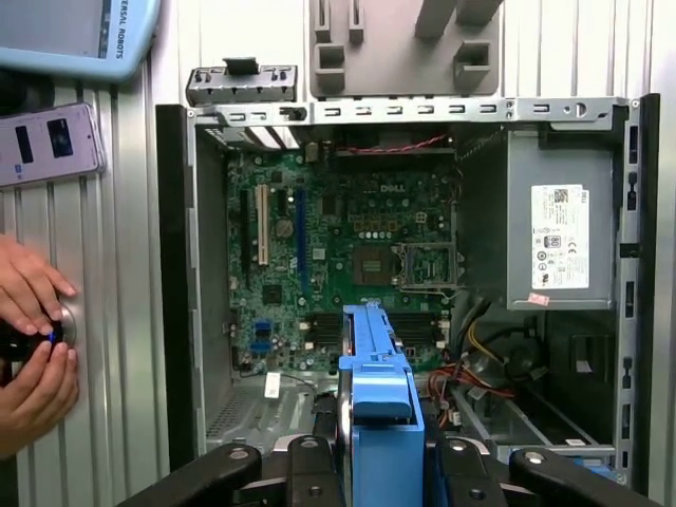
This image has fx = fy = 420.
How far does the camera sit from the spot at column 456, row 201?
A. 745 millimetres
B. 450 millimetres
B. 450 millimetres
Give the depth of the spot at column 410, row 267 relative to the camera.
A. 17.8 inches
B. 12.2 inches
A. 17.8 inches
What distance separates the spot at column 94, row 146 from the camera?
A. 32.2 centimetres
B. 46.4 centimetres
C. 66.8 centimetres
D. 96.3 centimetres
B. 46.4 centimetres
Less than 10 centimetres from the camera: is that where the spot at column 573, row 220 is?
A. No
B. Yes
A. No
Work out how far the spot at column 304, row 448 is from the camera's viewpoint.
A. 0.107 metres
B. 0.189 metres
A. 0.107 metres
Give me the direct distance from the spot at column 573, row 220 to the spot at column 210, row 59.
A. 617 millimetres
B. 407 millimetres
B. 407 millimetres
